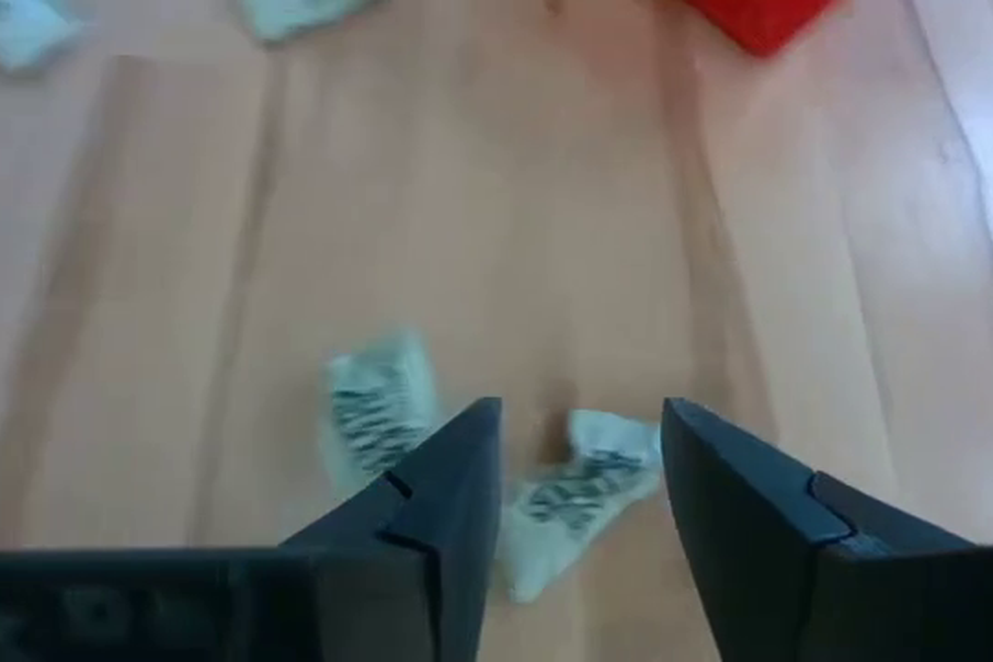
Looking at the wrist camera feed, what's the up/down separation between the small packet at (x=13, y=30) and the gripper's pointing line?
7.4 cm up.
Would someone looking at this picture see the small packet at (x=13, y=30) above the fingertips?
Yes.
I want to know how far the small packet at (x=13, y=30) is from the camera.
15.4 cm.
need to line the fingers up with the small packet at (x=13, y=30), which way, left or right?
Left.
